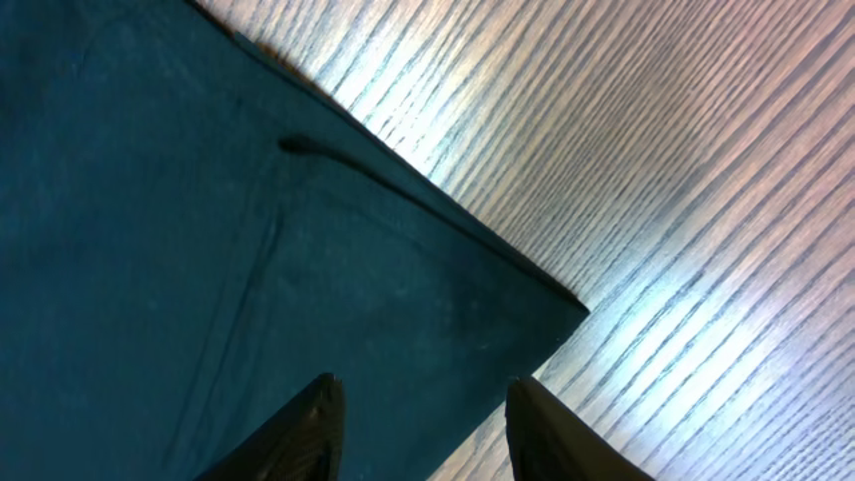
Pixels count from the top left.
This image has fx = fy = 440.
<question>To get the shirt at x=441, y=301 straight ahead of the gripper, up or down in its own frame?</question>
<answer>down</answer>
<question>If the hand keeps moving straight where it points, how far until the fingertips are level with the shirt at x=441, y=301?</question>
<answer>10.1 centimeters</answer>
